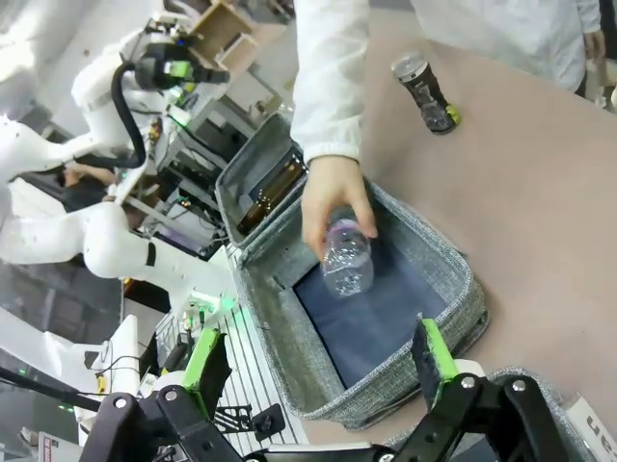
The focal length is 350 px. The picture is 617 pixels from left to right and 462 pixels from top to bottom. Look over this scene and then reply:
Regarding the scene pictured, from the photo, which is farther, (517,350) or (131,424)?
(517,350)

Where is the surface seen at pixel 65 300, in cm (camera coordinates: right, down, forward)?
(-244.9, 62.3, 287.1)

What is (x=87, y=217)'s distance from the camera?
25.93 inches

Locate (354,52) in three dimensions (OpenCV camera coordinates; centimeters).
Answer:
(6.0, -25.3, 42.7)

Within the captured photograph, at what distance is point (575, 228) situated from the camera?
311mm

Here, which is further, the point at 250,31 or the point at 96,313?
the point at 96,313

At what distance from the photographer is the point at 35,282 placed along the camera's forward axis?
2.647m

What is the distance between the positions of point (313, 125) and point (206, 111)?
1.881 meters

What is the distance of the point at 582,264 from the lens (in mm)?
291

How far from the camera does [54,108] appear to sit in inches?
139.52

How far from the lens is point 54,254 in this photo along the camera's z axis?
1.938 ft

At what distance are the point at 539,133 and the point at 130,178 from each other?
2352 mm

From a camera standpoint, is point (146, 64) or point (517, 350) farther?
point (146, 64)

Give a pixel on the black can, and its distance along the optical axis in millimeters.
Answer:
[423, 91], 438 millimeters

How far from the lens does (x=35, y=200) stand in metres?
2.525

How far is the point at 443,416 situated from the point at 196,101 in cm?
247.6

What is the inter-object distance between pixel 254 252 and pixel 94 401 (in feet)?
1.331

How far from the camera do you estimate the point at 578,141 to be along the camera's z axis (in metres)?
0.340
